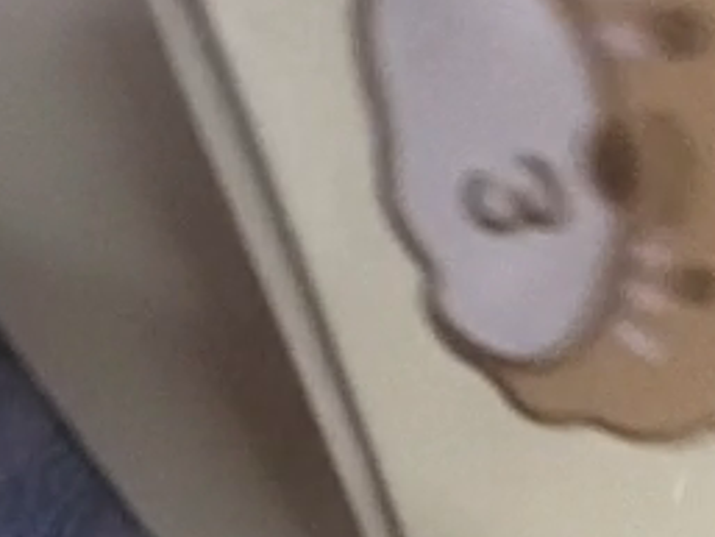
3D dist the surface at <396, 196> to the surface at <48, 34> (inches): 1.5
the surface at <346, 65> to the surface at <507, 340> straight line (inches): 0.8
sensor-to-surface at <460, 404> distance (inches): 2.4
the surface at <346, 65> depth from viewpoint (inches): 2.1
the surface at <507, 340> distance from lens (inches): 2.3
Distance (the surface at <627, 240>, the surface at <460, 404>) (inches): 0.6
